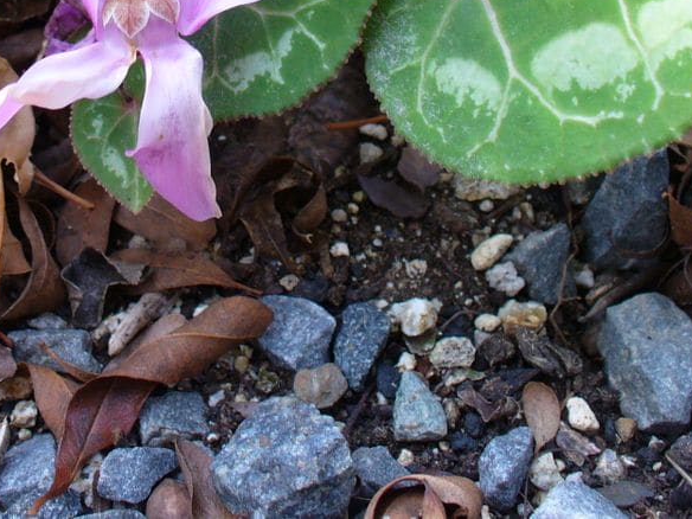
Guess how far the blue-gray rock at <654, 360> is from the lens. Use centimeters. approximately 25.3 centimeters
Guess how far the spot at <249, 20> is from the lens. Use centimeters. approximately 25.0 centimeters
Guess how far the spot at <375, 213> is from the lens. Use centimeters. approximately 27.8 centimeters
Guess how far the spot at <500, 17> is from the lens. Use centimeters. approximately 24.3 centimeters
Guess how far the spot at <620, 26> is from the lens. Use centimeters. approximately 23.3 centimeters
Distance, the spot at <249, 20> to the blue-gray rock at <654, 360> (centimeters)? approximately 6.9 centimeters
